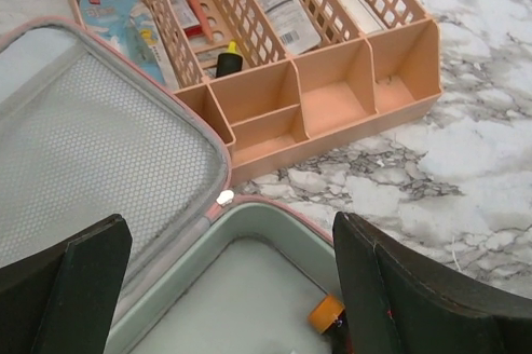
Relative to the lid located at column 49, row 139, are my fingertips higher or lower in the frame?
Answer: lower
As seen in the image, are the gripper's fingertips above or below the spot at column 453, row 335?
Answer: above
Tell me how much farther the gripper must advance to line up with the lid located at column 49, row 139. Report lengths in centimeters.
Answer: 13.6 cm
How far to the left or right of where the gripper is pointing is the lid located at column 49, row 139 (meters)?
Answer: 0.140 m to the left
